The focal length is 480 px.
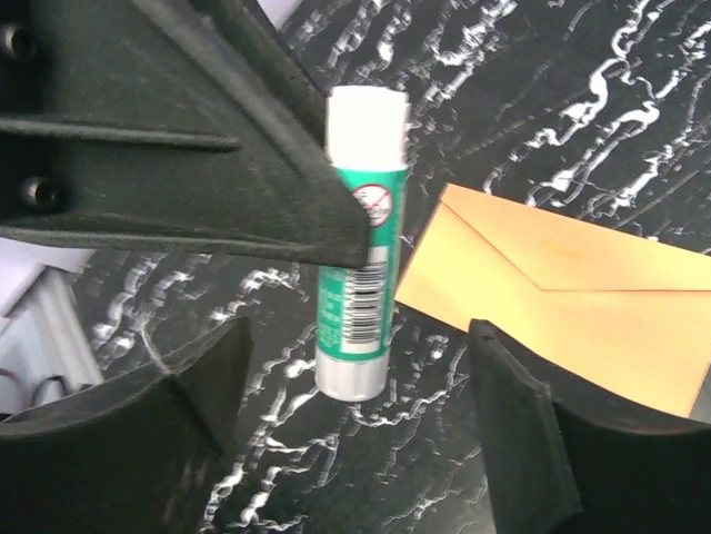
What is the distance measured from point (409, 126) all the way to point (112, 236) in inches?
15.20

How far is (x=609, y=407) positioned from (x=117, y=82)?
0.110m

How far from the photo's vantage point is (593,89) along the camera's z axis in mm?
377

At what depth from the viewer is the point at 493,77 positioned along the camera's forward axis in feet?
1.399

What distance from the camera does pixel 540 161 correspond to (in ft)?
1.244

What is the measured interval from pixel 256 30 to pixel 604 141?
1.065ft

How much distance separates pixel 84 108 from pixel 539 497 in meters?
0.118

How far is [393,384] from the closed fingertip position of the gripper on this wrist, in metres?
0.243

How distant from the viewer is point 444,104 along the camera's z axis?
443 millimetres

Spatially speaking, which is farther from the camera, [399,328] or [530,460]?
[399,328]

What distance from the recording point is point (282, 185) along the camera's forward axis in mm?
100

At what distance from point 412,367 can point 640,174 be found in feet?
0.727

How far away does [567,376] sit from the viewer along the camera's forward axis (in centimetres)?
9.3

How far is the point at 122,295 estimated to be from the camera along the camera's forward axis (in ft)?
1.916

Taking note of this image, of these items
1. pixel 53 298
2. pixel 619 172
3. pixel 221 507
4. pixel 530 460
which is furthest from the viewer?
pixel 53 298

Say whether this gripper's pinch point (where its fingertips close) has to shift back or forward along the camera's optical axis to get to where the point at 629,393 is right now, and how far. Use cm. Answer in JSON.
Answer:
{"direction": "forward", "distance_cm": 14.8}

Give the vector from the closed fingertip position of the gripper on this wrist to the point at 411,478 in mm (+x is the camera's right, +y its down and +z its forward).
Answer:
(41, 136, 199)

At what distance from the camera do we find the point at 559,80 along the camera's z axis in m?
0.394

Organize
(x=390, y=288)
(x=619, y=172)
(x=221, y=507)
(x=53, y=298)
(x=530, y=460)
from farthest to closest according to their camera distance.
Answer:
(x=53, y=298) → (x=221, y=507) → (x=619, y=172) → (x=390, y=288) → (x=530, y=460)

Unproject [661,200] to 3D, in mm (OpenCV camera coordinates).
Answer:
(215, -47, 326)

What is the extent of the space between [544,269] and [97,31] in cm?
31.8

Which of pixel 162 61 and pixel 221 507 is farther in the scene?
pixel 221 507

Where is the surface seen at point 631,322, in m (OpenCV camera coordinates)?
(0.184, 0.037, 0.309)

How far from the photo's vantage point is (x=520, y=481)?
0.094m

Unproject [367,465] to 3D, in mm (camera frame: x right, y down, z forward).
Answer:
(9, 153, 368)

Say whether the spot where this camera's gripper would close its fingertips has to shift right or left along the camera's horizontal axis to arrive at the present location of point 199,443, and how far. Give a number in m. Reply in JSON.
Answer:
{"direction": "left", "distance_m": 0.035}
